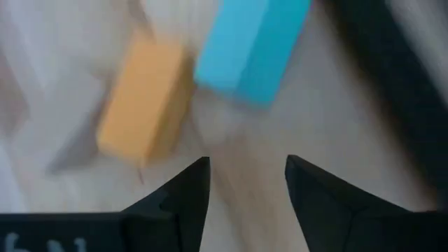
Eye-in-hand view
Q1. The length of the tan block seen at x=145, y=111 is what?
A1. 6.0 cm

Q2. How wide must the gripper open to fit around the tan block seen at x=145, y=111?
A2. 3.8 cm

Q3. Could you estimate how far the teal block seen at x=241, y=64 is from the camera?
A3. 9.8 cm

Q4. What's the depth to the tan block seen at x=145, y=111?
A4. 10.9 cm

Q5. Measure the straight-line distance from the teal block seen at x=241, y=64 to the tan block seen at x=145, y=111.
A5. 5.1 cm

